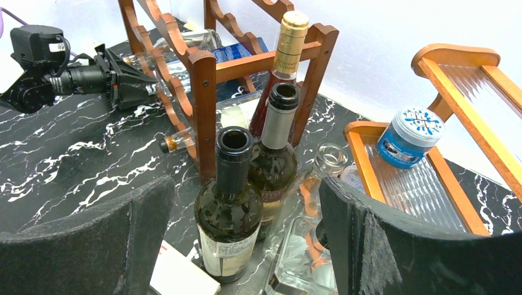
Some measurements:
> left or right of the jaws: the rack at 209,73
Left
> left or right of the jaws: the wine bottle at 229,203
Left
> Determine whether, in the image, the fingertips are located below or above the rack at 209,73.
Below
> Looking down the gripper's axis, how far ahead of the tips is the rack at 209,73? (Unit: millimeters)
199 mm
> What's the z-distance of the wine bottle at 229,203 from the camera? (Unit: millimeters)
250 mm
